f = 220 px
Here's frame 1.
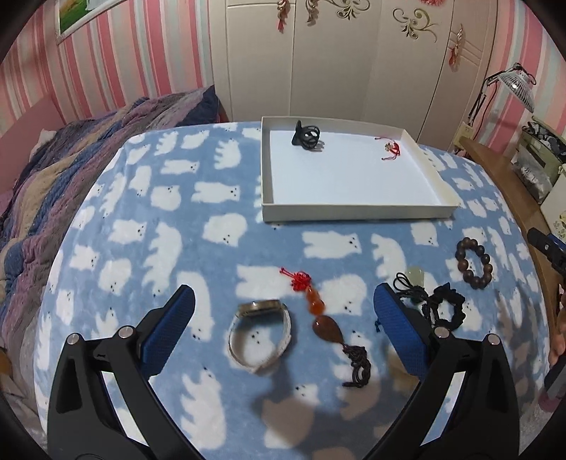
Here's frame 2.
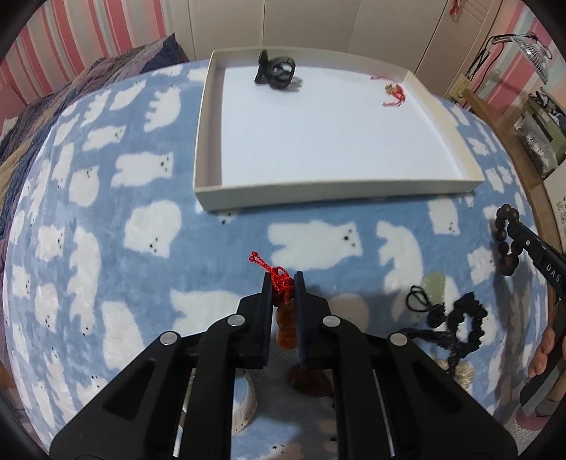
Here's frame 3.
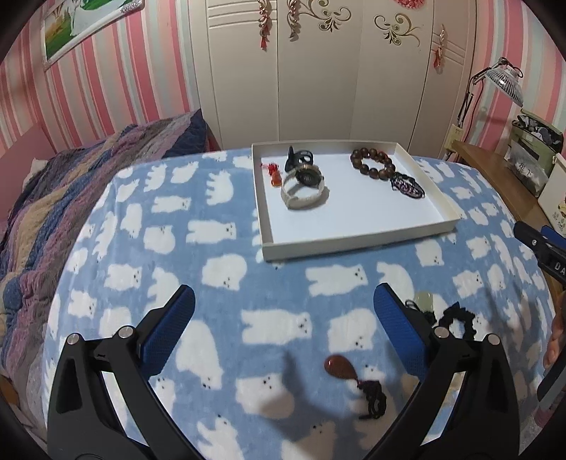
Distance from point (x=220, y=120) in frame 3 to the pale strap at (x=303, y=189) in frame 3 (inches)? 35.1 inches
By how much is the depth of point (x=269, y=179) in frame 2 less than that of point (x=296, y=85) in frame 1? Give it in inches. 29.2 inches
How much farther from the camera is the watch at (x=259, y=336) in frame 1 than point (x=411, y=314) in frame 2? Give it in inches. 1.9 inches
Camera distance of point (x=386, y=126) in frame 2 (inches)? 9.3 inches
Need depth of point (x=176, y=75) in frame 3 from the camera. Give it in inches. 47.5 inches
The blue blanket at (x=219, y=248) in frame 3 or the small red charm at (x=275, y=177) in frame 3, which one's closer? the blue blanket
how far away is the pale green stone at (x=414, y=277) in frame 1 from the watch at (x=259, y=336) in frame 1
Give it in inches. 8.0 inches
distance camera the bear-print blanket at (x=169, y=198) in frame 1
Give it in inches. 12.0 inches
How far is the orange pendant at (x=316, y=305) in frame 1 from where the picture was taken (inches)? 8.8 inches
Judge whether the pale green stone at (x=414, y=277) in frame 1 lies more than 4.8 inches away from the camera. yes
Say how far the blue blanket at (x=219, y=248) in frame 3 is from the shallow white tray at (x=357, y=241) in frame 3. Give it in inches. 7.1 inches
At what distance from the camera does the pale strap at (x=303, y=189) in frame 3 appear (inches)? 14.1 inches
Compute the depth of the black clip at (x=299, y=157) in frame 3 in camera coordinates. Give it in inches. 14.4 inches
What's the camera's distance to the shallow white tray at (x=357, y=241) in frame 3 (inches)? 10.4 inches
